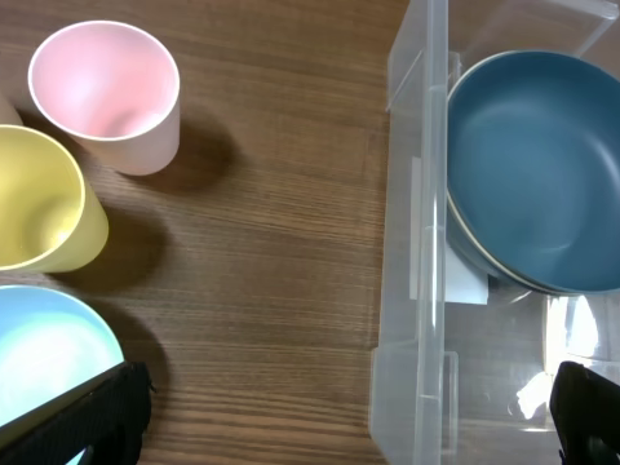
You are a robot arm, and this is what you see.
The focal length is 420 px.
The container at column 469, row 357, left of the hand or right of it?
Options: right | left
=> right
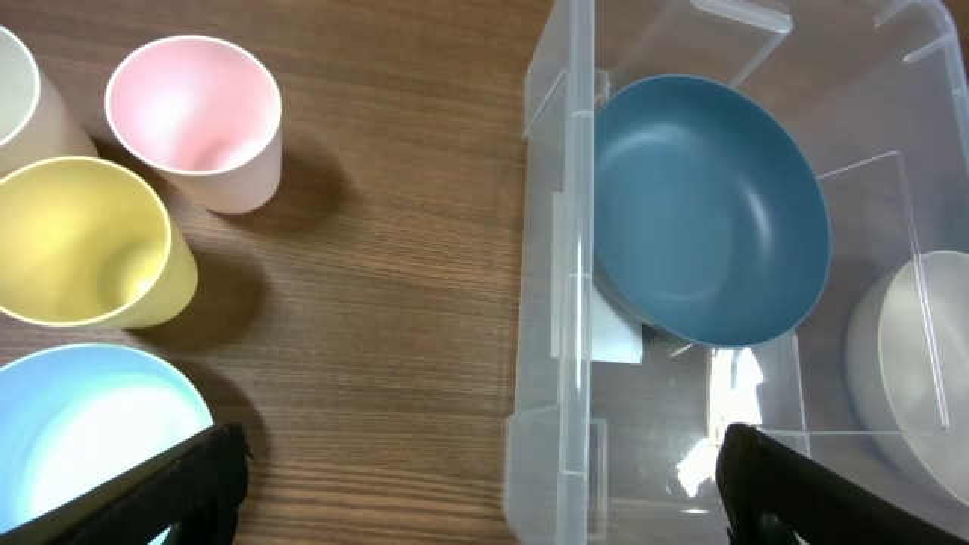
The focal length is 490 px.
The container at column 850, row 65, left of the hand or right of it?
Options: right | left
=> right
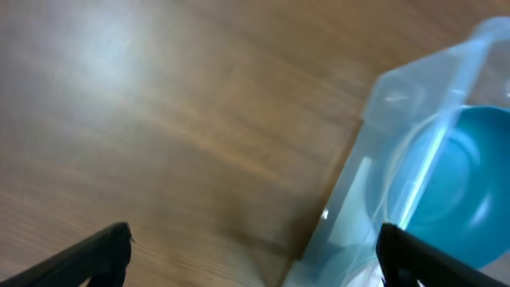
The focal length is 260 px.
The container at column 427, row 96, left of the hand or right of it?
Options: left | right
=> right
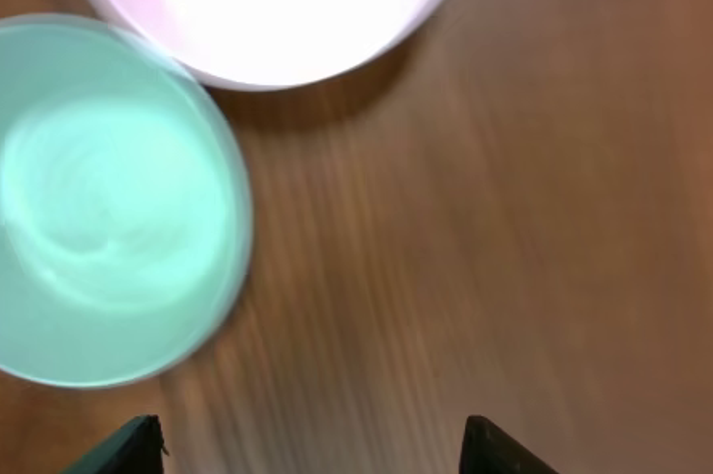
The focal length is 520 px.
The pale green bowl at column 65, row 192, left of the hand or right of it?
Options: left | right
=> left
